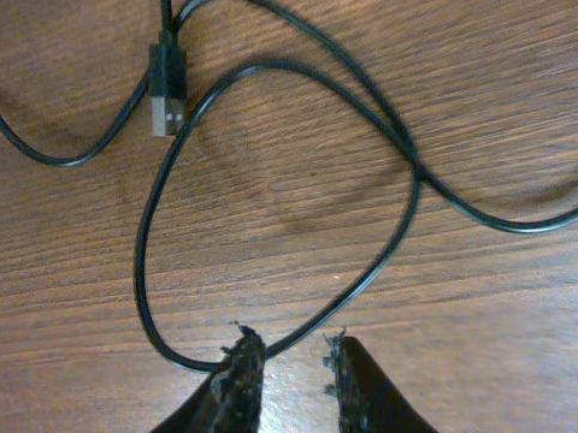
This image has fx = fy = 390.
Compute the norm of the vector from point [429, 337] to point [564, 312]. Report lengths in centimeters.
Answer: 4.5 centimeters
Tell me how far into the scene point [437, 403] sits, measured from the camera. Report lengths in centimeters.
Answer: 14.7 centimeters
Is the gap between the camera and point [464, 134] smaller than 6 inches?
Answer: Yep
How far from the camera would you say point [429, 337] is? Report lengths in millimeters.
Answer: 142 millimeters
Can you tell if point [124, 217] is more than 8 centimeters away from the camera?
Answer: Yep
